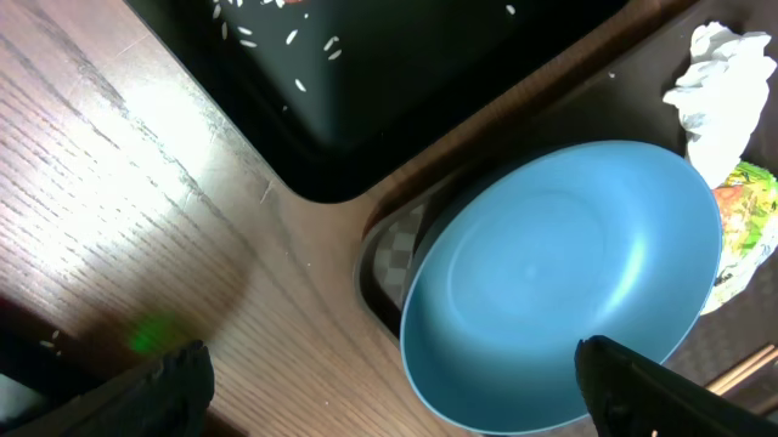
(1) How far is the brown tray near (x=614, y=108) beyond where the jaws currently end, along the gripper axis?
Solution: 0.169 m.
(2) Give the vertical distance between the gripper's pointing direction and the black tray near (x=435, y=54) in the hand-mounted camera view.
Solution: 0.059 m up.
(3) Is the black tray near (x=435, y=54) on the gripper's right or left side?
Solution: Right.
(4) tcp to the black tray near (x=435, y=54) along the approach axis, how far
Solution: 0.147 m.
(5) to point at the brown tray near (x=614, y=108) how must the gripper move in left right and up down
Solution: 0.134 m right / 0.028 m up.
